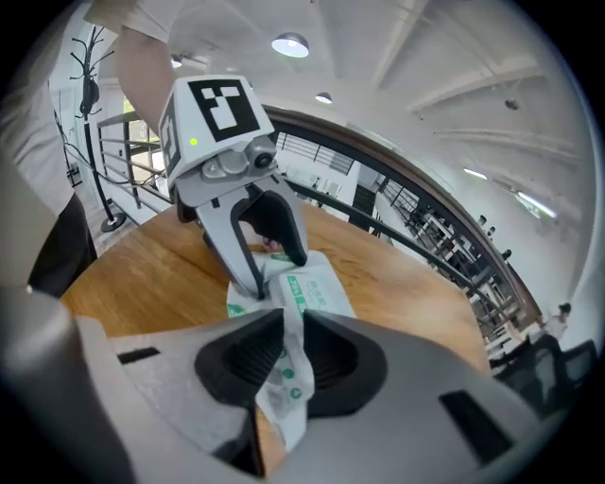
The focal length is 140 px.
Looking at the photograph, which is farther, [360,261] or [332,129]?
[332,129]

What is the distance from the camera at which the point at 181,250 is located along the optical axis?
164 millimetres

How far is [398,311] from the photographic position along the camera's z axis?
204mm

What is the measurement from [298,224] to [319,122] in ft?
1.296

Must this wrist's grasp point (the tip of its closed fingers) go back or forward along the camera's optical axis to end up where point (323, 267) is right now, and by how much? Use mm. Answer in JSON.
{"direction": "forward", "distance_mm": 67}

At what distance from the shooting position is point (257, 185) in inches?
5.37

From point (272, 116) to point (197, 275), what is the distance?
0.492 meters

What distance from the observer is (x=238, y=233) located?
4.48 inches

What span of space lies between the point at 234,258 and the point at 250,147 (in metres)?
0.092

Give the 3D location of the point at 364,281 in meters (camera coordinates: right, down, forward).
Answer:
(0.122, 0.075, 0.235)

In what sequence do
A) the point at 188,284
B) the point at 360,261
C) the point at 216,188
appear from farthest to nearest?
1. the point at 360,261
2. the point at 188,284
3. the point at 216,188

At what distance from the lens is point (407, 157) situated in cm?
426.3

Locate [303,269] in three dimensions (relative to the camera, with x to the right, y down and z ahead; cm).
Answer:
(0.9, 3.6, 16.4)

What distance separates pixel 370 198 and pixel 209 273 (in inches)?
243.11

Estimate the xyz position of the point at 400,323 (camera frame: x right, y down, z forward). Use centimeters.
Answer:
(17.3, 14.1, 18.5)

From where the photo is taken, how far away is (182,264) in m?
0.153

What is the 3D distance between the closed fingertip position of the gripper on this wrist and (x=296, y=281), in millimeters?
39

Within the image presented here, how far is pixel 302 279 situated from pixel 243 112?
0.560 ft

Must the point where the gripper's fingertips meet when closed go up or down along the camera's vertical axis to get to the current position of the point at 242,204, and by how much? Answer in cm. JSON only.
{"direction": "up", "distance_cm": 8.4}

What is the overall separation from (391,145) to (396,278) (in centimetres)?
641.4

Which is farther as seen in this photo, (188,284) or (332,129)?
(332,129)

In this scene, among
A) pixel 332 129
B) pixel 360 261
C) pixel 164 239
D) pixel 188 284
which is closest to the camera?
pixel 188 284

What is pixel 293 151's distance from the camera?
17.925 feet

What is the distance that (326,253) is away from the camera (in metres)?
0.255

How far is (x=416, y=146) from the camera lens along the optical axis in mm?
3852

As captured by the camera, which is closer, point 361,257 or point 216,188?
point 216,188

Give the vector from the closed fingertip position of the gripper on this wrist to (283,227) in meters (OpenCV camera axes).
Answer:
(-0.009, -0.068, 0.063)
